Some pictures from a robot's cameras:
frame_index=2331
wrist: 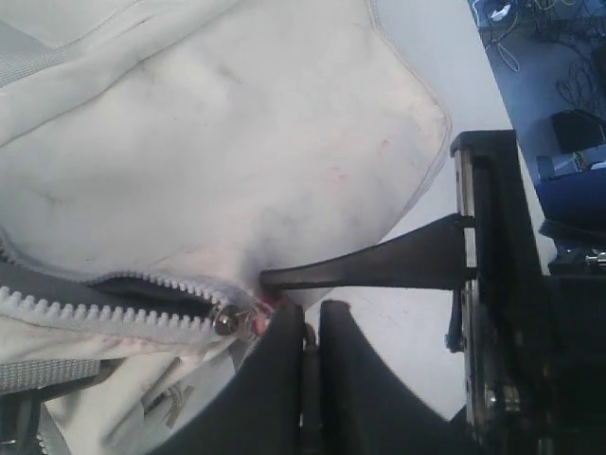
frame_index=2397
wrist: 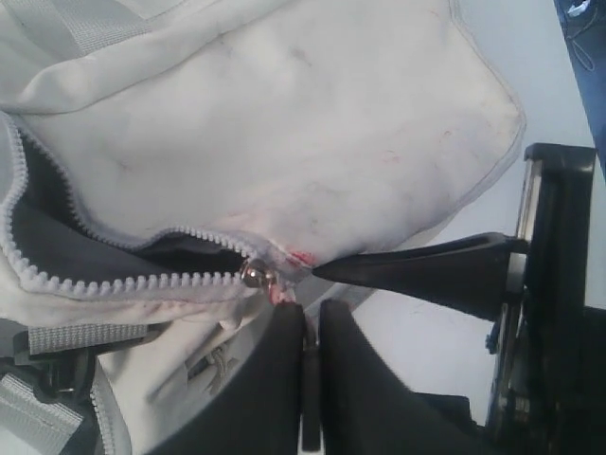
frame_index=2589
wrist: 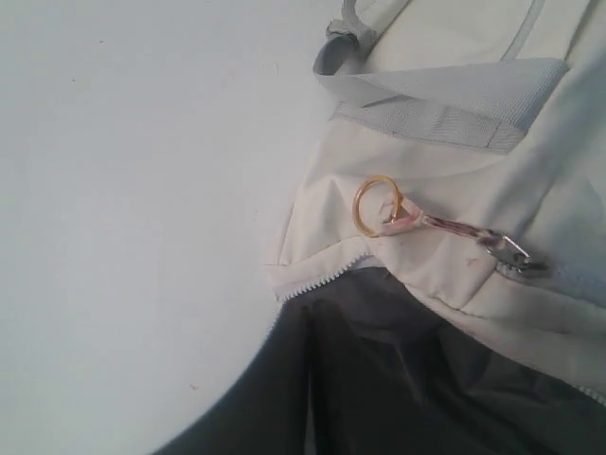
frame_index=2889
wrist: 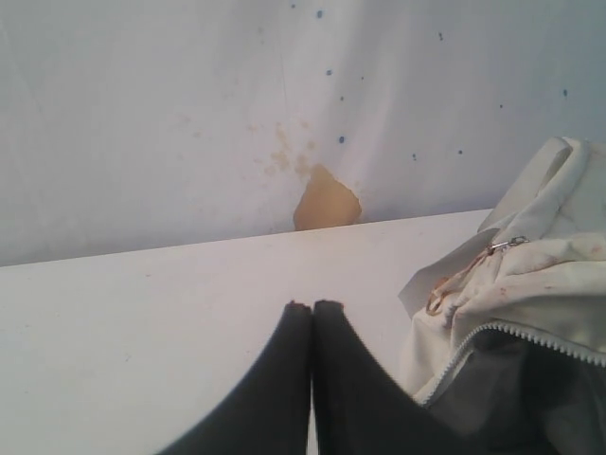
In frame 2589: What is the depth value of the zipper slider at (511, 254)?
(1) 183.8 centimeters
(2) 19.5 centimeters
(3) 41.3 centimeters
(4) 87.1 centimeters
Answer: (2)
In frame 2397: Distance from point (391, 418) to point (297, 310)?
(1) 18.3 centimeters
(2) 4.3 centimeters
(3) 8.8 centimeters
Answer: (2)
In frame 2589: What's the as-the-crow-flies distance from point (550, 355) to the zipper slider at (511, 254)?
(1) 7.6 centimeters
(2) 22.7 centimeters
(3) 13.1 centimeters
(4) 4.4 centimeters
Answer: (4)
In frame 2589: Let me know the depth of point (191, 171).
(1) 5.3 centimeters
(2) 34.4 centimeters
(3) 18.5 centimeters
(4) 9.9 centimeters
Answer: (2)
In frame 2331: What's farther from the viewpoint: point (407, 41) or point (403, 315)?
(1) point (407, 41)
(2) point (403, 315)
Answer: (1)
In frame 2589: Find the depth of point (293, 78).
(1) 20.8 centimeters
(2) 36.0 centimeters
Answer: (2)
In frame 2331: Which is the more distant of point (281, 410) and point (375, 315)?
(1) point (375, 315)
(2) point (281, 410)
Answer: (1)
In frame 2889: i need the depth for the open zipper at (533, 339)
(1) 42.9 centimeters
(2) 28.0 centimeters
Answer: (2)
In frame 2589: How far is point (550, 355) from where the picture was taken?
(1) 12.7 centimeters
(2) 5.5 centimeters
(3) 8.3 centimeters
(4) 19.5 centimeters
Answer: (4)
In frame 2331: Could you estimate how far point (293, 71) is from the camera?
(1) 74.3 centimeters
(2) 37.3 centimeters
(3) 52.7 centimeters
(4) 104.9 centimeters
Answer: (2)
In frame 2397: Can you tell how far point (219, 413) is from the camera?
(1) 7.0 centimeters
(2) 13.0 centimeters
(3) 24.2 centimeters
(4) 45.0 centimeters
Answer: (1)
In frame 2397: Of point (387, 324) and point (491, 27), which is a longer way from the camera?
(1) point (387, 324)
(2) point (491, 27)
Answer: (2)
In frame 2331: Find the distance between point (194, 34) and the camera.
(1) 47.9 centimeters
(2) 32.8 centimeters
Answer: (2)
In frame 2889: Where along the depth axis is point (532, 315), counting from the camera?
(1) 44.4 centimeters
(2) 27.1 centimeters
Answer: (2)
